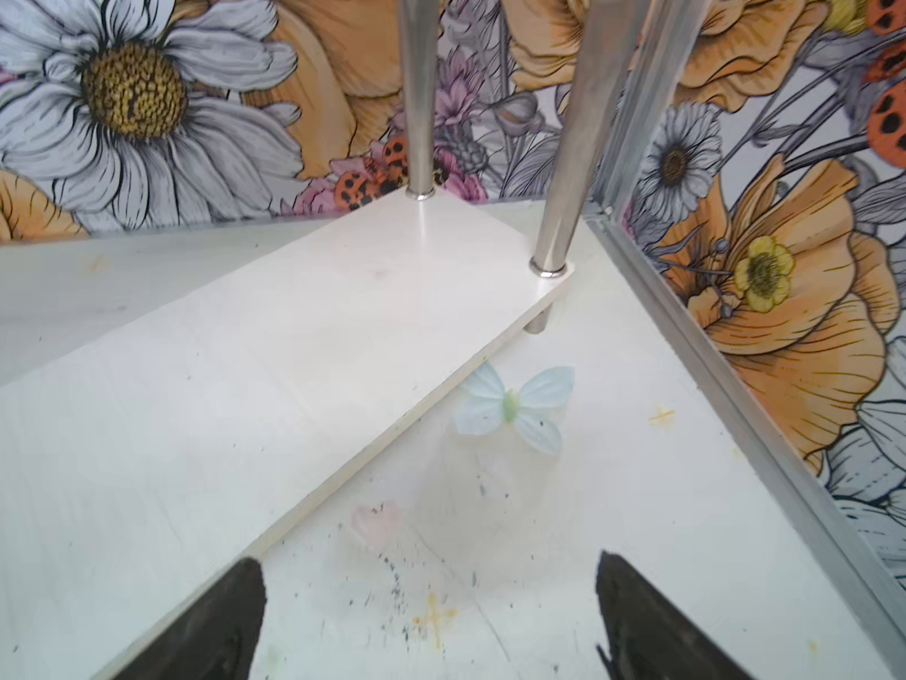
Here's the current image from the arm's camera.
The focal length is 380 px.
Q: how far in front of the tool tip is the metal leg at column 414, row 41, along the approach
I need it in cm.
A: 31.1 cm.
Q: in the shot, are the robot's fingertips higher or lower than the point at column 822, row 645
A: Higher.
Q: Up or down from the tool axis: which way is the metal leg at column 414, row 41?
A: Up.
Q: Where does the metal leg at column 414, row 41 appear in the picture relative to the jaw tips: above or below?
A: Above.
